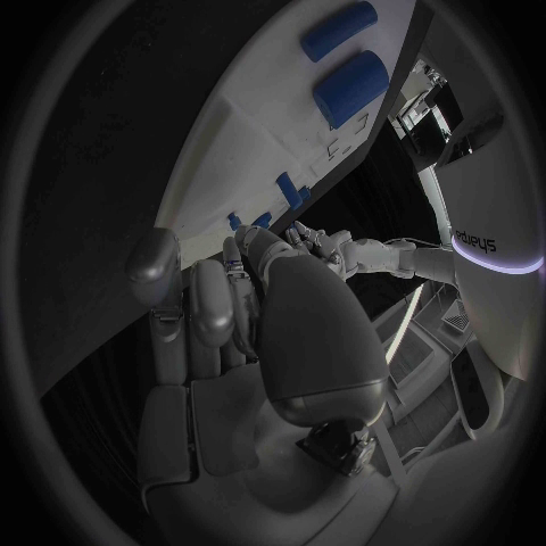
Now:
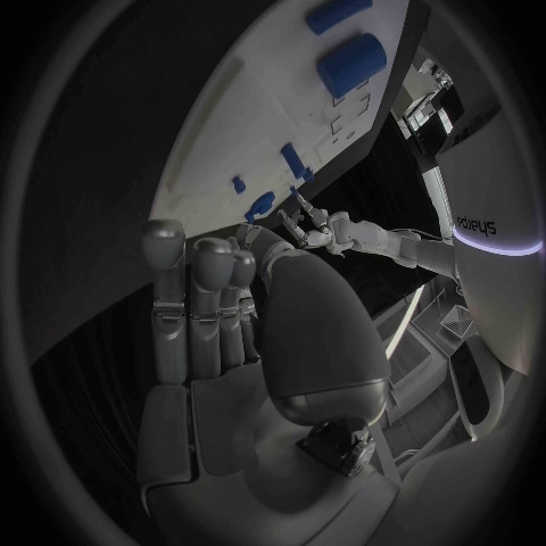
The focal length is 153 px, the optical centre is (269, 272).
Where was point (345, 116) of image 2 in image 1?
[342, 137]
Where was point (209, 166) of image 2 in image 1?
[203, 211]
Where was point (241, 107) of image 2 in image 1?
[232, 153]
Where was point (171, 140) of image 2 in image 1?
[161, 190]
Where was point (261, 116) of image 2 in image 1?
[253, 156]
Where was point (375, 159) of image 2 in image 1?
[371, 162]
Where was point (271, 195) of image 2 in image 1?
[268, 215]
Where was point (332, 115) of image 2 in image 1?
[329, 139]
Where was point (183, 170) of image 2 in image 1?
[176, 221]
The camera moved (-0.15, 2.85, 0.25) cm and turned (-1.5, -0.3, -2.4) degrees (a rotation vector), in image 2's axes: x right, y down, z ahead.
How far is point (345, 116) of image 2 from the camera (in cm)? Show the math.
Match in image 1: (342, 137)
Lens distortion: too large to triangulate
Depth: about 15.4 cm
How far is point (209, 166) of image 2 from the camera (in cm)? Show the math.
Match in image 1: (203, 211)
Lens distortion: too large to triangulate
Depth: about 12.1 cm
